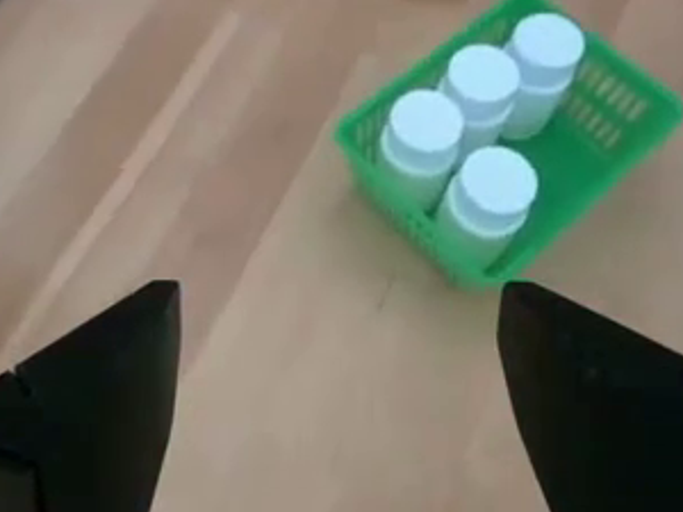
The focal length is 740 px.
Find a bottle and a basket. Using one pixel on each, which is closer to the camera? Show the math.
Bottle: at (422, 128), depth ≈ 35.9 cm
Basket: at (620, 112), depth ≈ 40.9 cm
Compare the depths: 35.9 < 40.9
Closer: bottle
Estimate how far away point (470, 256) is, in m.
0.367
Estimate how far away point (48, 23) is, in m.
0.495
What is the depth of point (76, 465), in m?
0.069
